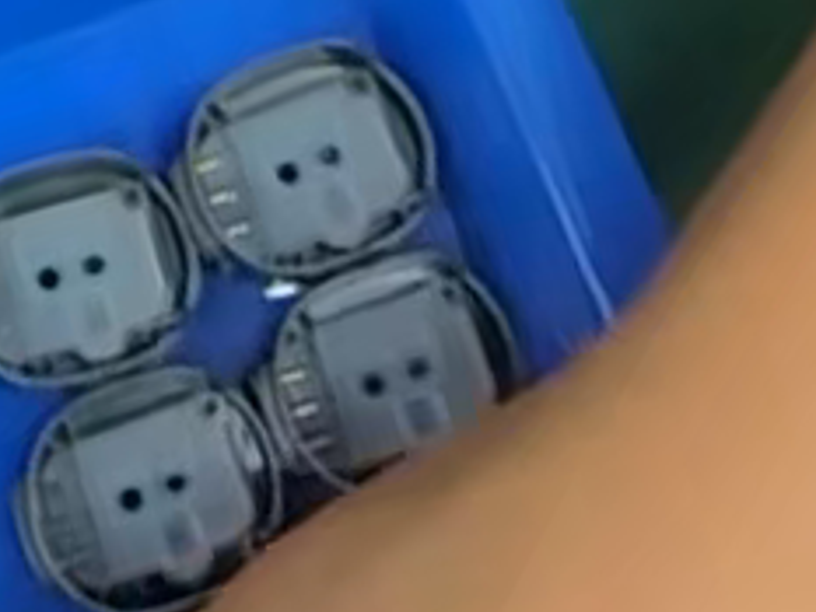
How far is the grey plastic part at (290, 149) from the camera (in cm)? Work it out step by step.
Edge pixels: (177, 165), (435, 165)
Physical size ≈ 2.9 cm
Size in pixels = 435 - 177 = 258 px
Focal length ≈ 2070 px
Distance = focal length · physical size / size in pixels = 2070 · 2.9 / 258 = 23.3 cm
